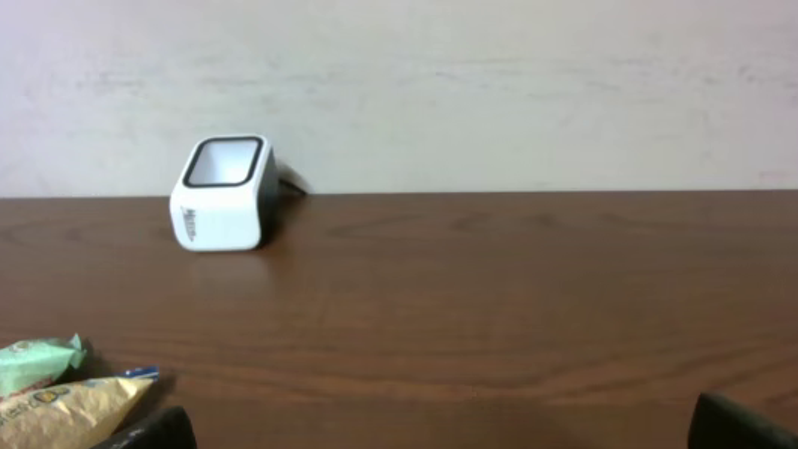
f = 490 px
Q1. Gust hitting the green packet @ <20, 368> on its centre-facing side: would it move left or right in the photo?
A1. left

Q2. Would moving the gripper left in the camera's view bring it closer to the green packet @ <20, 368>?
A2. yes

